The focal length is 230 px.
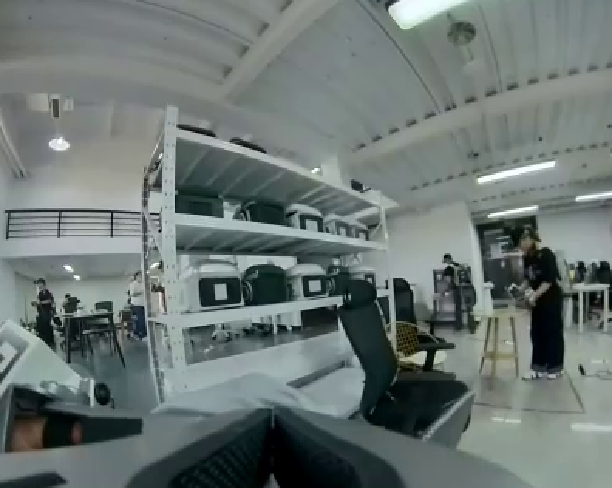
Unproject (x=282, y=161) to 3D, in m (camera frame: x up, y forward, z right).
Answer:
(0.508, 1.424, -0.138)

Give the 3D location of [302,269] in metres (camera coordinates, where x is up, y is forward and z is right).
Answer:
(-0.167, 1.541, -0.024)

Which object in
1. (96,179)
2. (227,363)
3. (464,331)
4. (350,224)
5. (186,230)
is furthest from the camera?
(96,179)

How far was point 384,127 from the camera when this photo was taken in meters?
2.76

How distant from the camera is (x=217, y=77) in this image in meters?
1.77

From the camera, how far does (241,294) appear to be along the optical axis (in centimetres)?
119.0

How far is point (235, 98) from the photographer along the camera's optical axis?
1.85 meters

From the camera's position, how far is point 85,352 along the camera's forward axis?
266.8 cm

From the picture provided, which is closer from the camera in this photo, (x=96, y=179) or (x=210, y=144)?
(x=210, y=144)

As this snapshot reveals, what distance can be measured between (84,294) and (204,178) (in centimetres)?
746.3

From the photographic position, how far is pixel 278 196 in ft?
6.22

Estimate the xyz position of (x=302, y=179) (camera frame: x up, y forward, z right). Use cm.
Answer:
(44.6, 163.7, -2.2)

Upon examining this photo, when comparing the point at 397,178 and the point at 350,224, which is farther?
the point at 397,178

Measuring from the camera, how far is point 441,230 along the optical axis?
4.88 meters

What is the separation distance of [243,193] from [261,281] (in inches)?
30.20

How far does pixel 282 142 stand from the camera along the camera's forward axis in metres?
2.50

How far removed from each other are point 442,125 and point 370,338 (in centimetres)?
254.6

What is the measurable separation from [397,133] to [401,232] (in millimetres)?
3031

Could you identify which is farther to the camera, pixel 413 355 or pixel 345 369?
pixel 345 369

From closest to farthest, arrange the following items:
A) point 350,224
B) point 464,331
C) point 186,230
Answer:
point 186,230, point 350,224, point 464,331

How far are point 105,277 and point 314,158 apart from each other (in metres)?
7.24

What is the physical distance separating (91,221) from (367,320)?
6986mm

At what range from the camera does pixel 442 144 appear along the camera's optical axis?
3038 millimetres
